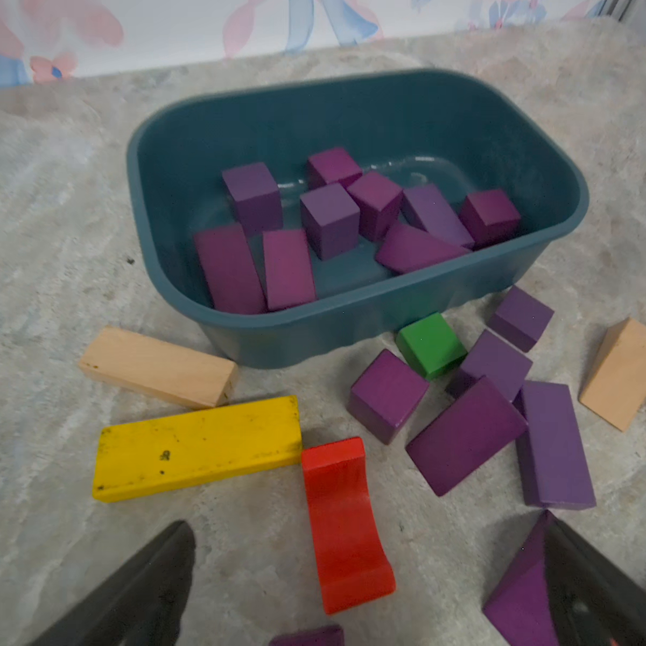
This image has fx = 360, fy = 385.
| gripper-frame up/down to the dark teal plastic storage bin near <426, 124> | 93 millimetres up |
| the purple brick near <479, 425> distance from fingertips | 91 millimetres |
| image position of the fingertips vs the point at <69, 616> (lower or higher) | higher |
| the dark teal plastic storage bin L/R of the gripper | right |
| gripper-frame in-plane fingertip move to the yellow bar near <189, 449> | 83 millimetres left, then 33 millimetres down |
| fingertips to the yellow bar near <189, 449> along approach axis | 62 millimetres |
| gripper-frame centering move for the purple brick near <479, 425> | 51 millimetres right, then 27 millimetres down |
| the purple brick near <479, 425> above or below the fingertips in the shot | above |
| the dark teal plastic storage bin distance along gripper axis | 261 millimetres |
